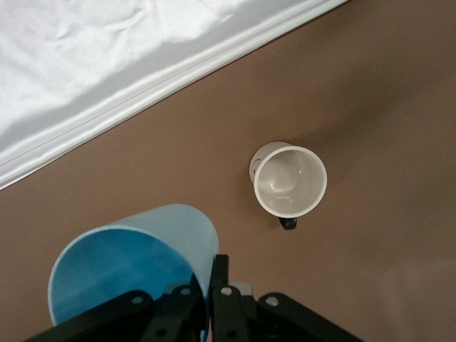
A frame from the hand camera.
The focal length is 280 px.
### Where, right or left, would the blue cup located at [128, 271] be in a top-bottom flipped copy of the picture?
Left.

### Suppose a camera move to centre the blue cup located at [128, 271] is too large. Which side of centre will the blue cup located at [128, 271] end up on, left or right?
Right.

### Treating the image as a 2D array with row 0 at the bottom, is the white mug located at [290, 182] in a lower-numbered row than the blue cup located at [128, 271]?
No.

